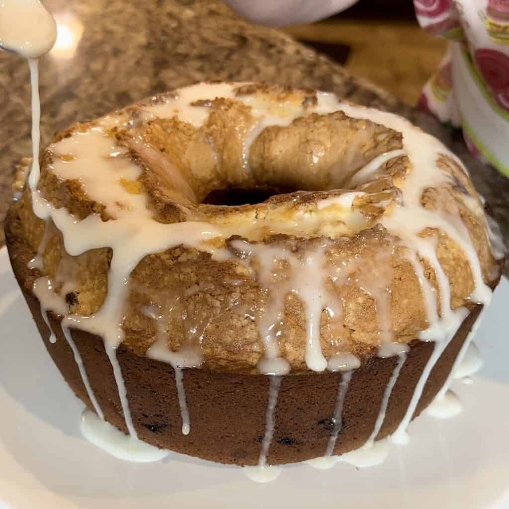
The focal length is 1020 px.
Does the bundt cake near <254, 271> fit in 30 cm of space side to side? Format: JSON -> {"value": true}
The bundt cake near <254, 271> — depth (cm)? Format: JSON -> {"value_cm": 49.1}
